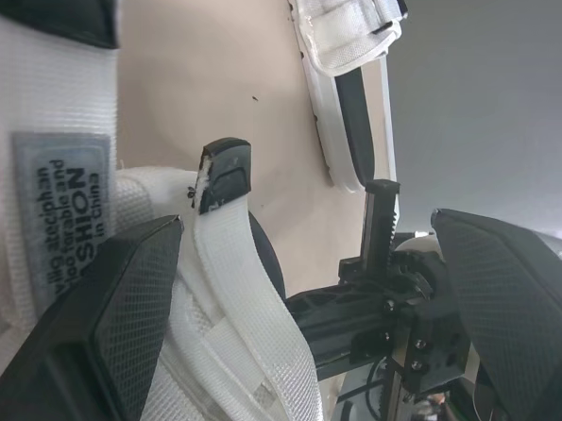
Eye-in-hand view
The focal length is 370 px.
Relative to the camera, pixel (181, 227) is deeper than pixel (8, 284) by 2.3 cm.
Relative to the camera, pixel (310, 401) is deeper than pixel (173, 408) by 2.3 cm.
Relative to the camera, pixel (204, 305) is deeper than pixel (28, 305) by 3.2 cm.
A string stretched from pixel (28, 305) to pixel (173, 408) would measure 4.2 cm.
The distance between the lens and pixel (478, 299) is 7.9 cm.
